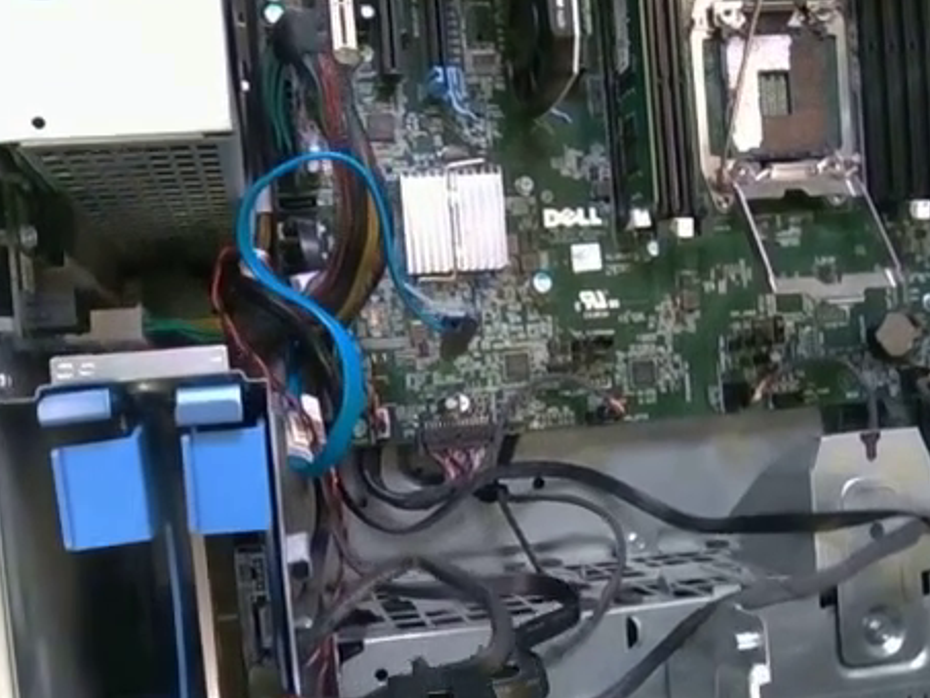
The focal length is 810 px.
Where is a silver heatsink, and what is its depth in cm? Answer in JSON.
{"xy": [456, 230], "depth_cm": 34.1}
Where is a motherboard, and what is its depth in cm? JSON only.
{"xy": [688, 230], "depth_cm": 34.1}
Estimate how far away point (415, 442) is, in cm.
34.9
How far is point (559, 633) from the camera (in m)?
0.277
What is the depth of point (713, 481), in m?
0.379
